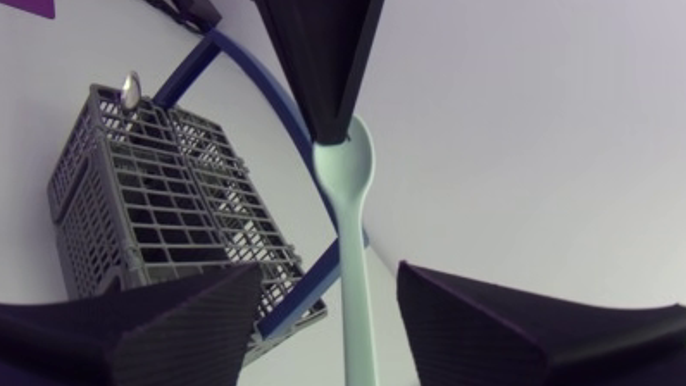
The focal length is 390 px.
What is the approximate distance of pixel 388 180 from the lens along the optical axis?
2.604 ft

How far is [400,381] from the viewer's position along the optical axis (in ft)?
1.672

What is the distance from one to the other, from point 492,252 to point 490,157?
178mm

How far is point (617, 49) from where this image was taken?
0.579m

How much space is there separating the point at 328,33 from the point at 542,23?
708mm

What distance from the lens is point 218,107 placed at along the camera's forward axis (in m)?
0.702

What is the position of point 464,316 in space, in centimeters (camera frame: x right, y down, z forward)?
(2.6, 2.6, 7.7)

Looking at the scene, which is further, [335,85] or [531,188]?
[531,188]

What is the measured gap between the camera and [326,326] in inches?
19.18

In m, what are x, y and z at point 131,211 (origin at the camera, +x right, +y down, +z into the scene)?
(-0.128, 0.012, 0.214)

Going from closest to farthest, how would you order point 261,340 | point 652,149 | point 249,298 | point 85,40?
point 249,298
point 261,340
point 85,40
point 652,149

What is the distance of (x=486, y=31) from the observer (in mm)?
703

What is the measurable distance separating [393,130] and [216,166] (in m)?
0.527

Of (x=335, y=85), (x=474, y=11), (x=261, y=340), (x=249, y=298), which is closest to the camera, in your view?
(x=249, y=298)

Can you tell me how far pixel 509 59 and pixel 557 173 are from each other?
23.8cm

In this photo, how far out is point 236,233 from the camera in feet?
0.910

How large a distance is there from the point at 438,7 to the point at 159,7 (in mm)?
676

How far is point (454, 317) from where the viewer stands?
0.082 m

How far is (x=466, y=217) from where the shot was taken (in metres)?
0.719

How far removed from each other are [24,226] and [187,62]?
19.8 cm

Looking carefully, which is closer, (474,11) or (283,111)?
(283,111)

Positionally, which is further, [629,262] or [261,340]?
[629,262]

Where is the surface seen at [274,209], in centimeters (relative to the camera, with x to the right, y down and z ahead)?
(-10.6, 2.6, 60.8)
